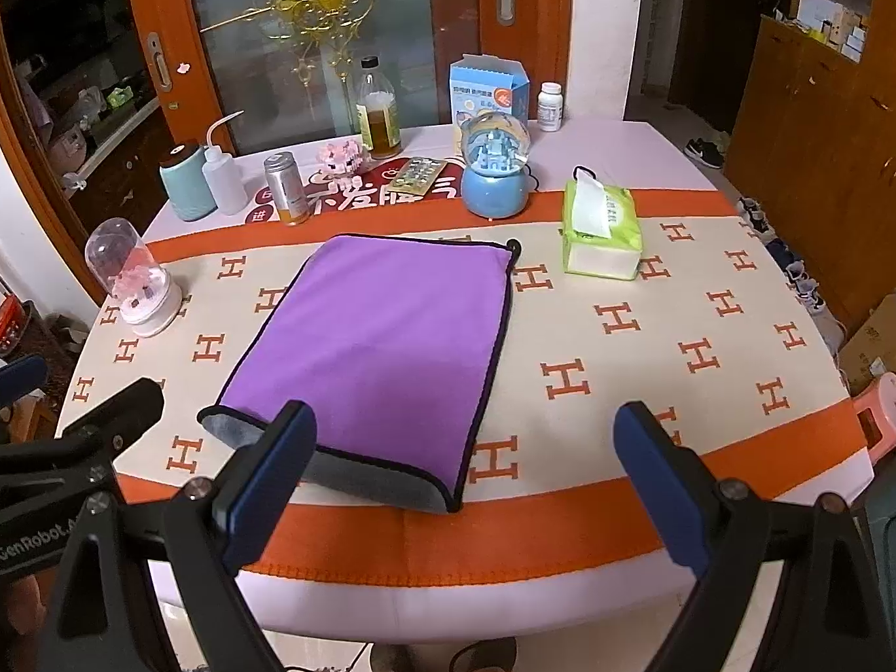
- Sweeping a ruler's edge top-to-bottom across the picture, which object does it meet first, the white pill bottle at x=548, y=103 or the green tissue pack?
= the white pill bottle
- Suppose a depth sensor read the green tissue pack as exactly as far away as the white pill bottle at x=548, y=103, and the reading for the white pill bottle at x=548, y=103 was accurate. Was the reading for the green tissue pack too low or too high?
= too high
- Would taping a card over the right half of the image leave the green tissue pack mostly uncovered?
= no
- Which of the green tissue pack or the white pill bottle at x=548, y=103 could a straight wire from the camera reach only using the longer length?
= the white pill bottle
